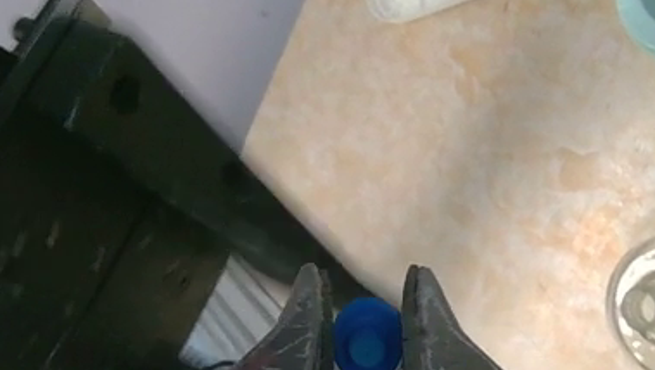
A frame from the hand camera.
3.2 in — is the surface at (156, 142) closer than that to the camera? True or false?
False
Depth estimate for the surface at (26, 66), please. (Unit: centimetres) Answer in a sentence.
The surface at (26, 66) lies at roughly 14 cm from the camera.
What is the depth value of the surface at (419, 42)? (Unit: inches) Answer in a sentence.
The distance between the lens and the surface at (419, 42) is 23 in.
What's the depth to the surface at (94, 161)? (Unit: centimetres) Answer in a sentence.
The camera is separated from the surface at (94, 161) by 15 cm.
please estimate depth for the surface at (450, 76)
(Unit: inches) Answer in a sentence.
The distance between the lens and the surface at (450, 76) is 22 in.
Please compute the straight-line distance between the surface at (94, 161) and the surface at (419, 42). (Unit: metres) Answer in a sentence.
The distance separating the surface at (94, 161) and the surface at (419, 42) is roughly 0.46 m.
